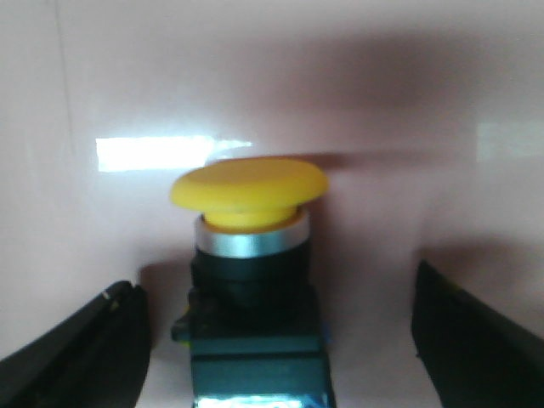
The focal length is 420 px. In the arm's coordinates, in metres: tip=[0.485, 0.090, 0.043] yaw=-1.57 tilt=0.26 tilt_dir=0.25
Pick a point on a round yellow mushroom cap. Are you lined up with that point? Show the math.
Round yellow mushroom cap: at (244, 195)
Spot straight below the gripper: (279, 309)
Gap right in the image: about -0.005 m
Gap up in the image: about 0.034 m
Image right, in the arm's axes = (cos(yaw), sin(yaw)) = (cos(-1.57), sin(-1.57)) = (0.001, -1.000)
Image up, in the arm's axes = (-sin(yaw), cos(yaw)) = (1.000, 0.001)
Move = gap right * image right + gap up * image up = -0.005 * (0.001, -1.000) + 0.034 * (1.000, 0.001) = (0.034, 0.005) m
Goal = tip + move = (0.485, 0.090) + (0.034, 0.005) = (0.519, 0.095) m
Distance to move = sqrt(0.034^2 + 0.005^2) = 0.034 m
Lined up (within 0.02 m)? 0.034 >= 0.02, so no
